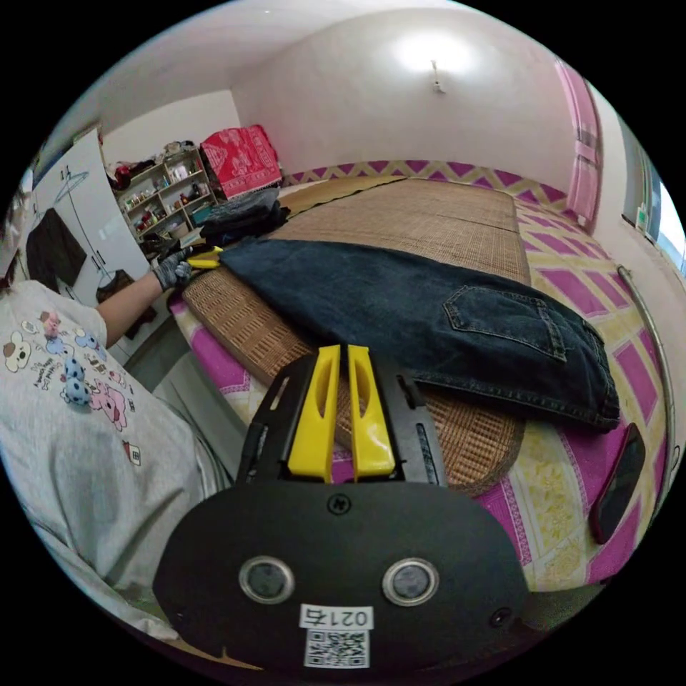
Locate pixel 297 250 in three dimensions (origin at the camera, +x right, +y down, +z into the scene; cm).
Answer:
(-11.5, -24.6, 45.6)

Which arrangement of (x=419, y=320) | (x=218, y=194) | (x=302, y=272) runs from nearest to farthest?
(x=419, y=320), (x=302, y=272), (x=218, y=194)

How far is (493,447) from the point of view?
139 millimetres

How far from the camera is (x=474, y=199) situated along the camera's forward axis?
2.242 ft

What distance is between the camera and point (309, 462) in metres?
0.061

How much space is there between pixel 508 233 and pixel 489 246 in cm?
18.0

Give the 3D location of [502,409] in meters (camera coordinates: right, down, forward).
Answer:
(0.152, 0.056, 0.153)

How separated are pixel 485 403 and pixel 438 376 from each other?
0.054 metres

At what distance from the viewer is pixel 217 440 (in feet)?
0.987

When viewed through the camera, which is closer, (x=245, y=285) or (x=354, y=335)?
(x=354, y=335)

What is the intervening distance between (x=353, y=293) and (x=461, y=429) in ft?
0.775

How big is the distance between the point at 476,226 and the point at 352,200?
57.9cm

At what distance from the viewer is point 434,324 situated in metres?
0.226

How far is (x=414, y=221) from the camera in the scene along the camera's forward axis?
50.7 cm

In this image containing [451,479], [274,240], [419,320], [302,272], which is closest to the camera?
[451,479]

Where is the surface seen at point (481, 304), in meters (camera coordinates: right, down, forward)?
(0.186, -0.062, 0.230)

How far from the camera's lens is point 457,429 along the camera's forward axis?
0.158 m

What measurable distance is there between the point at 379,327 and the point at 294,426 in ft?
0.633

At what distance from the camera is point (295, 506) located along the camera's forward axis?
1.71 inches

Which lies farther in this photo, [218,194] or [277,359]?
[218,194]

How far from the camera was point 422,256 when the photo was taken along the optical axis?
0.361 meters

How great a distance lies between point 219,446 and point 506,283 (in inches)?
21.79

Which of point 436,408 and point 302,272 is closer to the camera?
point 436,408
